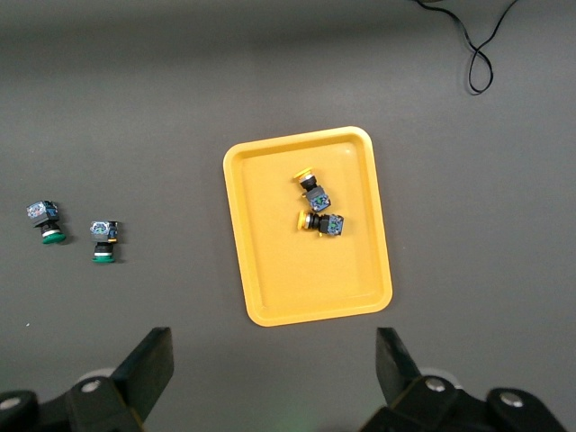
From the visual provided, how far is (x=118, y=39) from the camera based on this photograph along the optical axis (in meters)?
0.641

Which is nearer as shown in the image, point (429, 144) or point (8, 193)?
point (429, 144)

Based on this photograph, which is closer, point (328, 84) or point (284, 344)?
point (328, 84)

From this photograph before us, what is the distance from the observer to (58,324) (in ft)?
2.268

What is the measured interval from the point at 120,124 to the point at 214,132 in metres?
0.182

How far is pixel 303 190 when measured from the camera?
64.4cm

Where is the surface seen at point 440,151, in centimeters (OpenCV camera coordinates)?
(27.2, -11.9, 62.8)

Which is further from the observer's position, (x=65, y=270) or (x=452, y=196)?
(x=65, y=270)

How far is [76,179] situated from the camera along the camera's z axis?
2.184ft

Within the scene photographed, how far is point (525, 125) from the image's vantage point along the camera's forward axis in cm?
61.7

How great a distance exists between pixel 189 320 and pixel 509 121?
2.297 ft

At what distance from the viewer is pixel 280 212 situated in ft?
2.130

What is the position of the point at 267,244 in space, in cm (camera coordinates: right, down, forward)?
(-4.2, 5.1, 65.5)

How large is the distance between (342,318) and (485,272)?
0.914ft

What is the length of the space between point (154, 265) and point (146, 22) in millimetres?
456

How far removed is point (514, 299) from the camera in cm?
64.2

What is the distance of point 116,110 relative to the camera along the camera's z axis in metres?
0.651

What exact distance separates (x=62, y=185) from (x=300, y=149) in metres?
0.464

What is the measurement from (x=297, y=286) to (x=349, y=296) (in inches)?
3.93

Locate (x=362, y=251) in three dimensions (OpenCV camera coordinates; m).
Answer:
(0.133, 0.064, 0.647)

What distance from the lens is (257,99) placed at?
2.089 ft
